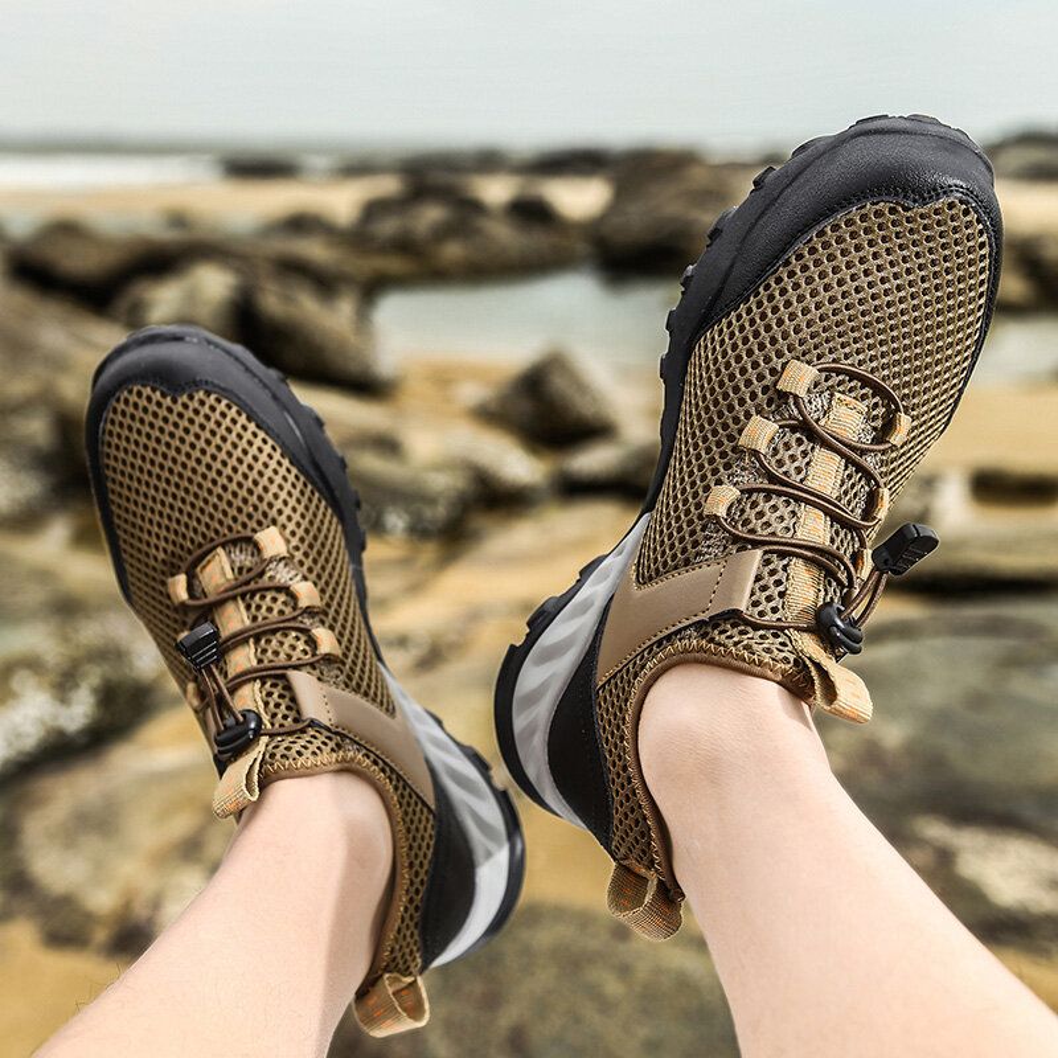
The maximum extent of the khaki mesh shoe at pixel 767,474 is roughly 26 cm.
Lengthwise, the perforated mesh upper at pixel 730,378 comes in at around 24 cm.
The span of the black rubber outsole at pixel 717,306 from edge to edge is 10 cm.
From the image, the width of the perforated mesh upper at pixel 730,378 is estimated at 8 cm.
